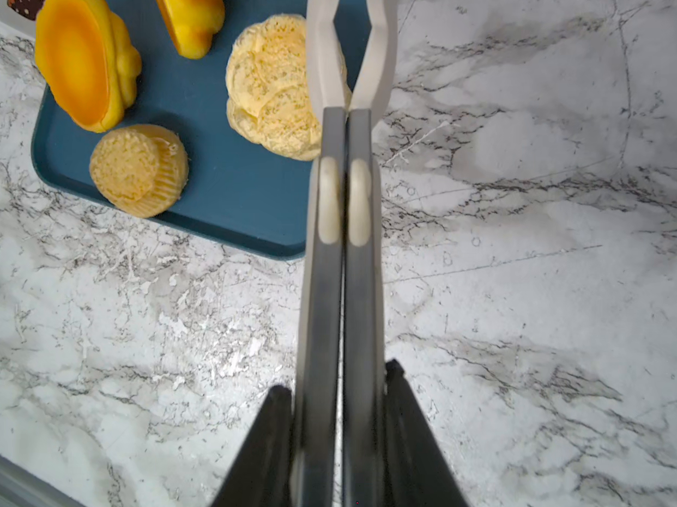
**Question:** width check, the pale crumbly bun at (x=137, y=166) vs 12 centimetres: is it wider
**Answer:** Nope

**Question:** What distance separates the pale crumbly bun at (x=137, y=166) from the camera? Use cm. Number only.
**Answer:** 25.7

